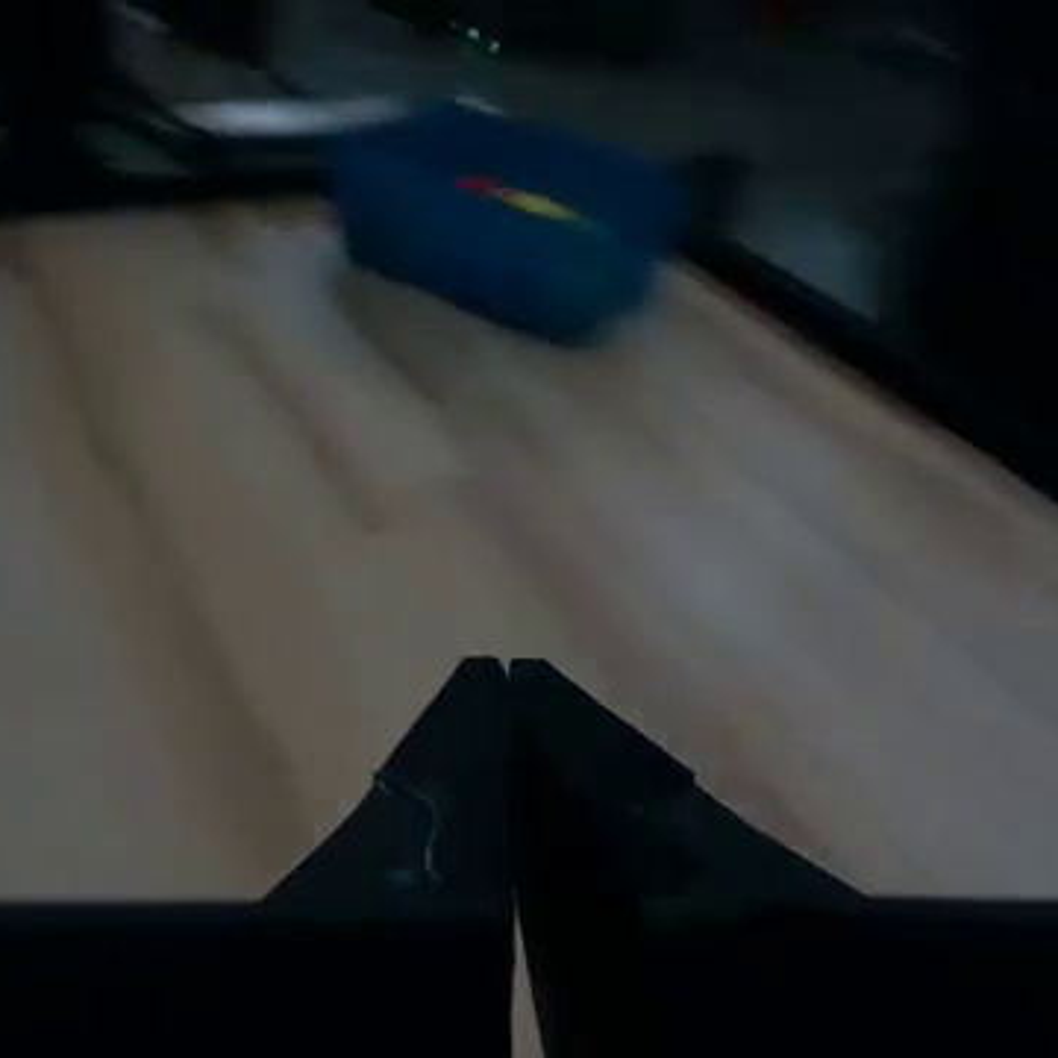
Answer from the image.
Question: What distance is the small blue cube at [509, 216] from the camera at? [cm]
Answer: 48 cm.

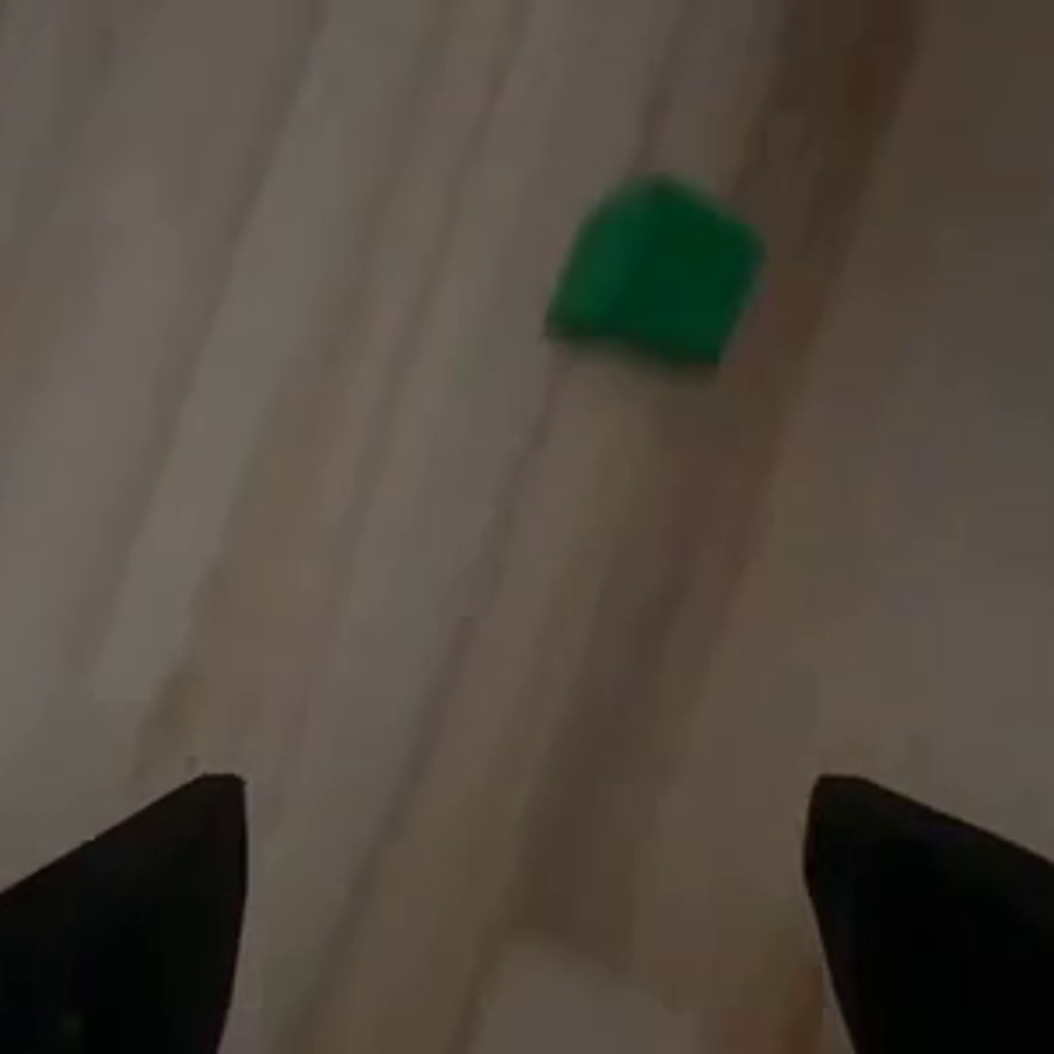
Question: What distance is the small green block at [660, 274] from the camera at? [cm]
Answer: 24 cm.

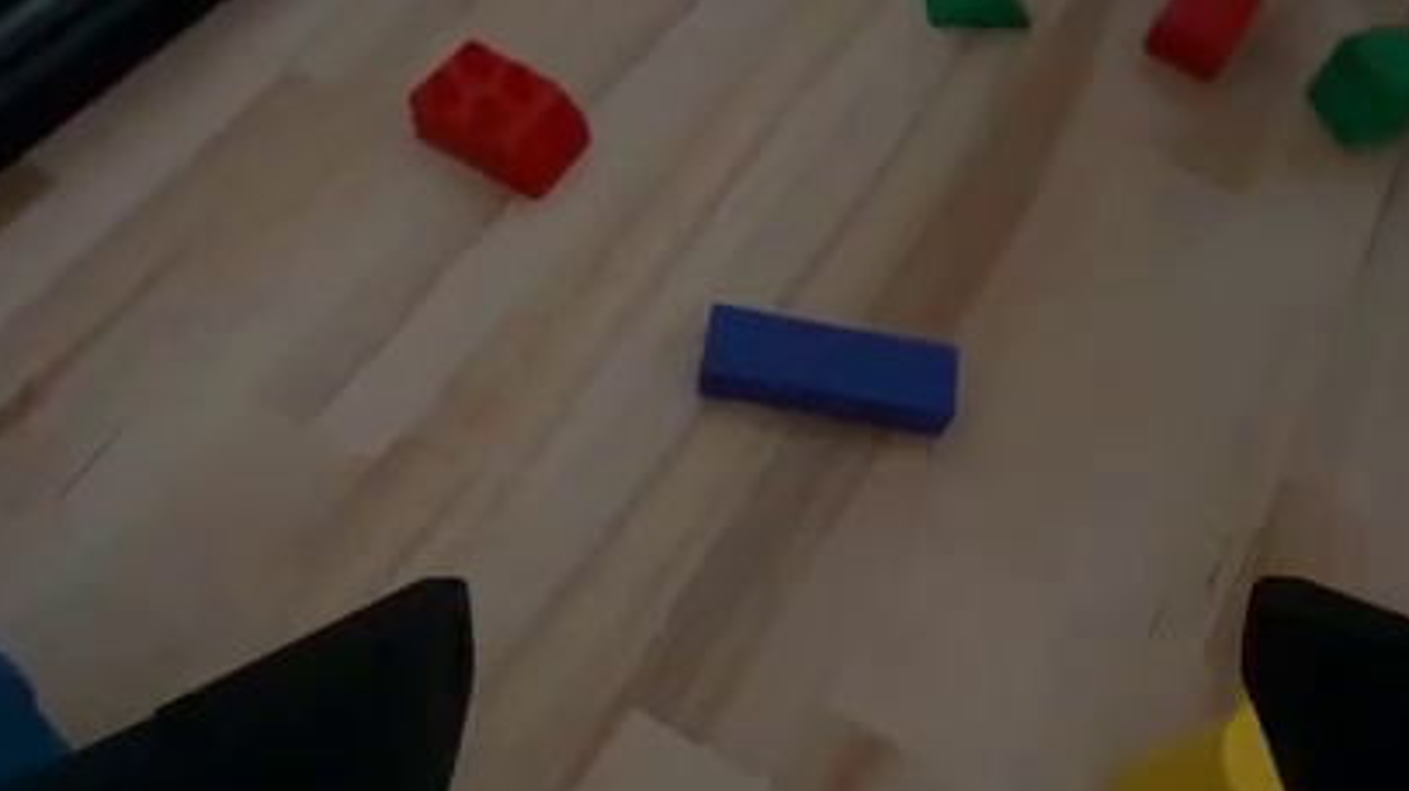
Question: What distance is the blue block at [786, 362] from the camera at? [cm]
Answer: 33 cm.

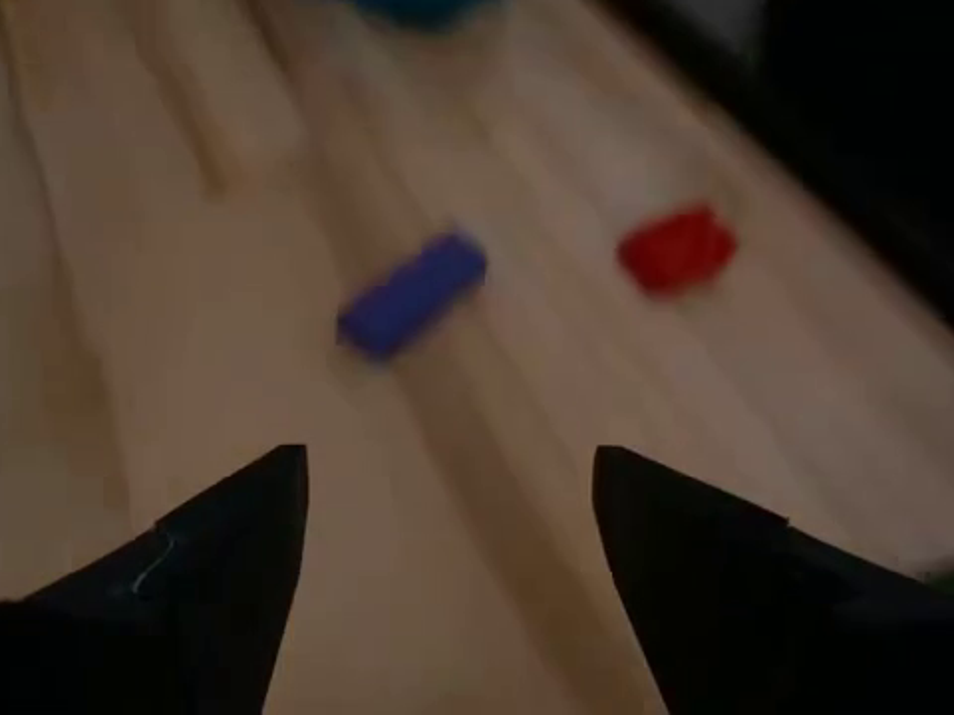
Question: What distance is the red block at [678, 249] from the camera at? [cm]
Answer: 30 cm.

